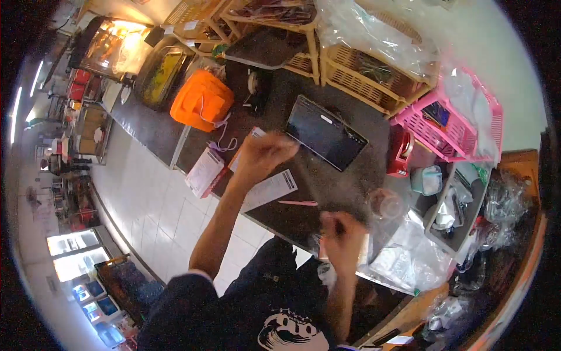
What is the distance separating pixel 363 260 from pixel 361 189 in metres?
0.25

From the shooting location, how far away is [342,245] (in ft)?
0.93

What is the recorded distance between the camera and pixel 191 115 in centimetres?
54.8

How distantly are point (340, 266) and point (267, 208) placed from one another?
42.5 centimetres

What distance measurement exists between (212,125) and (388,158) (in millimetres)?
659

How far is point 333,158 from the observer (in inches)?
24.46

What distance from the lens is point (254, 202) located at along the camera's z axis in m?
0.68

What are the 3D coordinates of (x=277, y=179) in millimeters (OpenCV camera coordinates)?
(-8, 21, 656)

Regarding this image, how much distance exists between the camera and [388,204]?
1.366ft

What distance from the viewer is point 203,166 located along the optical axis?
637mm

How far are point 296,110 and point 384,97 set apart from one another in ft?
1.15

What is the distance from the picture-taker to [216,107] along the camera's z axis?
577 mm

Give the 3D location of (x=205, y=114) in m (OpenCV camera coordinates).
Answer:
(-0.266, -0.209, 0.582)

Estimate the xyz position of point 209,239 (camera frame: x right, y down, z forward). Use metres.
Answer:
(-0.144, 0.136, 0.328)

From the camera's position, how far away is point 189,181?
0.65 metres

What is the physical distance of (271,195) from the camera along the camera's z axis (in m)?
0.66

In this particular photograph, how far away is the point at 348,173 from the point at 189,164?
663 mm
